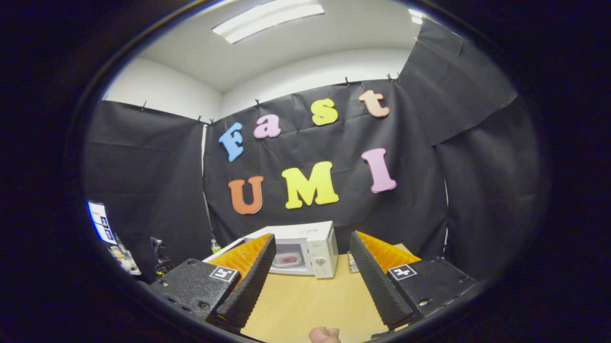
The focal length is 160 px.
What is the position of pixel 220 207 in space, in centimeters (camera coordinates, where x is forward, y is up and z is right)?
(108.2, -31.0, -70.7)

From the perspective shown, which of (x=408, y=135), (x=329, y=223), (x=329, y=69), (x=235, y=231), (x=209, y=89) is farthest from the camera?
(x=209, y=89)

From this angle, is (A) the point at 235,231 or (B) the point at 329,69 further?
(B) the point at 329,69

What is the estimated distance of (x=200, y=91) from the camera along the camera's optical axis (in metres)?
1.563

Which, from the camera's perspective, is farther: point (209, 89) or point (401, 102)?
point (209, 89)

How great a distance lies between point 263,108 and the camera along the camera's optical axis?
1167 millimetres

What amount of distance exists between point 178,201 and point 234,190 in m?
0.511

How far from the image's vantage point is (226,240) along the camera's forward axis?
104.4cm

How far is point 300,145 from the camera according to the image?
1058 millimetres

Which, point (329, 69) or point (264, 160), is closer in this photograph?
point (264, 160)

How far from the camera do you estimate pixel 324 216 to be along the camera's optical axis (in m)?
0.932

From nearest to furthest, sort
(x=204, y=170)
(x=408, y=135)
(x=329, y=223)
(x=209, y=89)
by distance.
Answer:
(x=329, y=223) → (x=408, y=135) → (x=204, y=170) → (x=209, y=89)

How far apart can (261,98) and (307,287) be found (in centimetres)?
157.4

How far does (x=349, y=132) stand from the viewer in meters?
0.981

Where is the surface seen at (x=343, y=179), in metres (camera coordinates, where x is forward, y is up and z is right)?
(0.948, -0.038, 0.235)

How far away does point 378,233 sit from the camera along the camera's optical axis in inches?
32.63

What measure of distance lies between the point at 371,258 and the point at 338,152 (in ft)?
3.102

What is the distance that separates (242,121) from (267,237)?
1.336 m

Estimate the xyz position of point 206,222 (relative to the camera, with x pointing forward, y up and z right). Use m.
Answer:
(1.042, -0.466, -0.851)

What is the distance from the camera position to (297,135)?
107.2 centimetres

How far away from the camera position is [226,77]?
1721 mm

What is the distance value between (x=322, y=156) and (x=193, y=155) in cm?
112.9

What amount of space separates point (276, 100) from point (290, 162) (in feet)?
2.146
